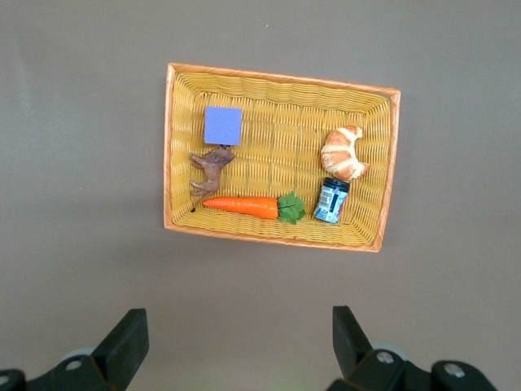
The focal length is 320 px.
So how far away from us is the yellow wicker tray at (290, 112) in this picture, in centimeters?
57.7 cm
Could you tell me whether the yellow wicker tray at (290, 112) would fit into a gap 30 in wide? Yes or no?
yes
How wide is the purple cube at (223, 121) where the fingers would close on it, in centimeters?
5.8 cm
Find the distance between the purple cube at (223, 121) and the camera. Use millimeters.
519 mm
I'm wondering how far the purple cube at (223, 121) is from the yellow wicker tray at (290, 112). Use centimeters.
13.3 cm
